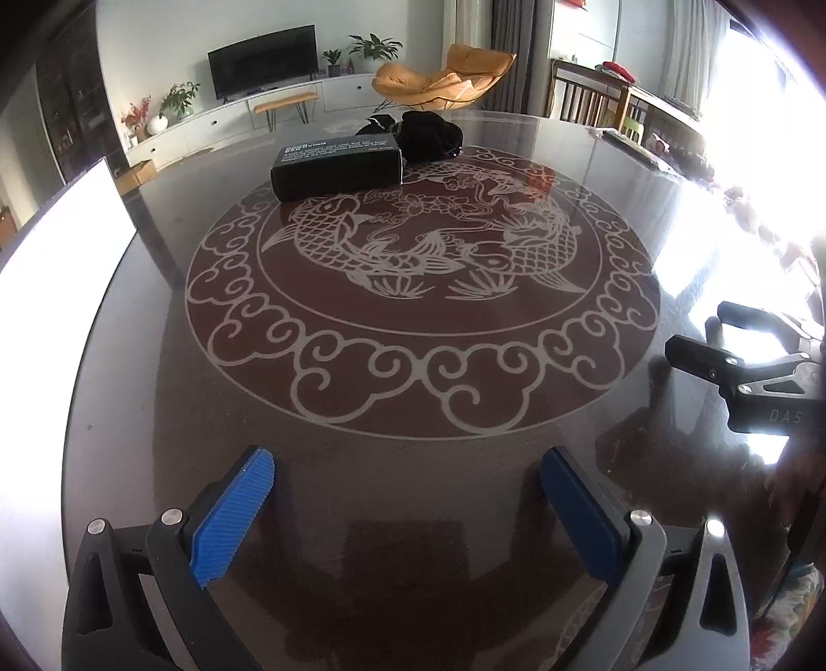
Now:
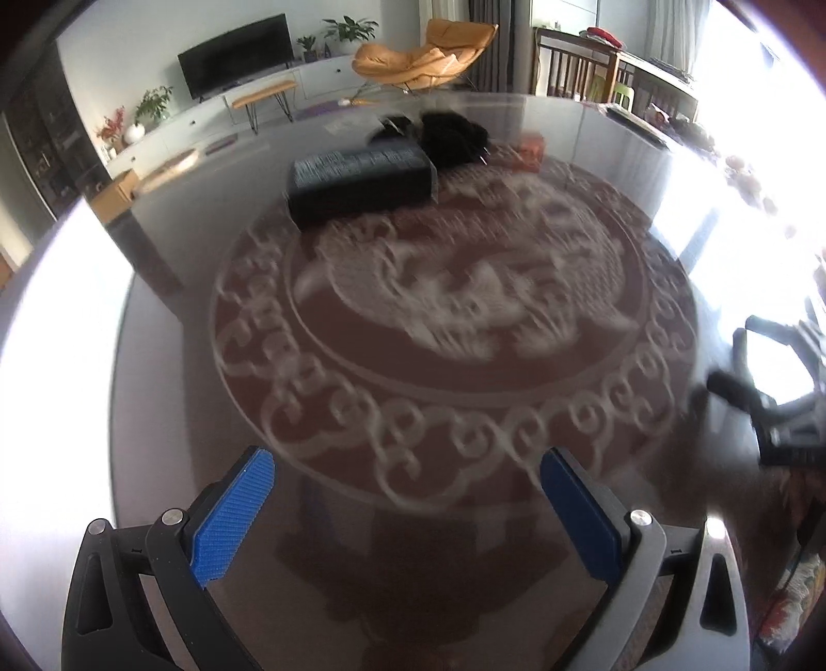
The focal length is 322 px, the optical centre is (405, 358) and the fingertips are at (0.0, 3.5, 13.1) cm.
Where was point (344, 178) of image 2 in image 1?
[320, 157]
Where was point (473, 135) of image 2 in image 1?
[447, 133]
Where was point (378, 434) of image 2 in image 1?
[301, 354]
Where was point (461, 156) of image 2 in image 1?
[435, 151]
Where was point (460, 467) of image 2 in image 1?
[372, 392]
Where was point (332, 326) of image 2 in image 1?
[286, 271]
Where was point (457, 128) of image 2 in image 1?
[434, 126]
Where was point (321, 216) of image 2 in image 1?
[302, 194]
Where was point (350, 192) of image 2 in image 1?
[324, 170]
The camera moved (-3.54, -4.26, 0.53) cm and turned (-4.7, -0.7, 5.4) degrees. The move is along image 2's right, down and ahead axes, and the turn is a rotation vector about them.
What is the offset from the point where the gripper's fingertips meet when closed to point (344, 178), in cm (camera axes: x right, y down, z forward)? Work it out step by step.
In image 1: (320, 157)
Lens distortion: too large to triangulate
Depth by eye ≈ 19.0 cm
Right of the camera ≈ -4.1 cm
Down from the camera ≈ -12.1 cm
From the fingertips = (right, down, depth) - fingertips = (-4.1, -12.1, 19.0) - (0.0, 3.5, 13.1) = (-4.1, -15.6, 5.9) cm
If I closed now, would that point be between the fingertips? no
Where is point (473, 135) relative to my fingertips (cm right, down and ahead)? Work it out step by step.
In image 1: (447, 133)
Lens distortion: too large to triangulate
Depth by eye ≈ 21.3 cm
Right of the camera ≈ 5.6 cm
Down from the camera ≈ -18.3 cm
From the fingertips = (right, down, depth) - fingertips = (5.6, -18.3, 21.3) - (0.0, 3.5, 13.1) = (5.6, -21.8, 8.2) cm
If I closed now, would that point be between the fingertips? no
